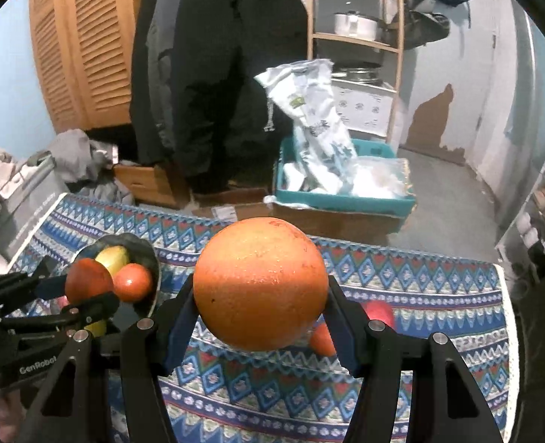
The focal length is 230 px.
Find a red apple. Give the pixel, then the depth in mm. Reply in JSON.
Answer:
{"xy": [379, 310], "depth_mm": 243}

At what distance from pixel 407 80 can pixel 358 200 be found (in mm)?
750

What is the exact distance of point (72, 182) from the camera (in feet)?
2.13

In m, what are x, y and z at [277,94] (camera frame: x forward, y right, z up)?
(0.455, 0.013, 0.278)

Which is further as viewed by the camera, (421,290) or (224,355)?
(421,290)

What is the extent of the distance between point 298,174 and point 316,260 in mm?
524

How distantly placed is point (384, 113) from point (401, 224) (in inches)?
13.89

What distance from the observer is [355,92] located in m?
0.59

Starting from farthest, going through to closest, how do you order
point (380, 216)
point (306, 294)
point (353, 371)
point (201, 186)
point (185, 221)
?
point (201, 186) → point (380, 216) → point (185, 221) → point (306, 294) → point (353, 371)

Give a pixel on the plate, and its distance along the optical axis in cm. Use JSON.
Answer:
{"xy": [146, 251], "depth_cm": 33.0}

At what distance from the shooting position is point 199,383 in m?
0.22

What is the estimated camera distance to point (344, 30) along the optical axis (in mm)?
522

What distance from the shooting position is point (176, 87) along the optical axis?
0.46 m

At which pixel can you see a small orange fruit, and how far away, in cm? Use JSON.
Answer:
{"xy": [323, 341], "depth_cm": 24.9}

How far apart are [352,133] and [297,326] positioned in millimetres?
737

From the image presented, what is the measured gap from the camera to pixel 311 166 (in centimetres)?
55.8

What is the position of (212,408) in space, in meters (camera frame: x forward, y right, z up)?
(0.203, -0.068, -0.224)

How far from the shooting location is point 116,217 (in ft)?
1.39

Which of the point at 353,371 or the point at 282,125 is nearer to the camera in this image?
the point at 353,371

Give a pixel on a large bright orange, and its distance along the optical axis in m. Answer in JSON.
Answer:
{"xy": [261, 282], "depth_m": 0.083}

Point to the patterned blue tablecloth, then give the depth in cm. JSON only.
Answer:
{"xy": [271, 392], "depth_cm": 23.1}

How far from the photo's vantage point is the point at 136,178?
0.87 m
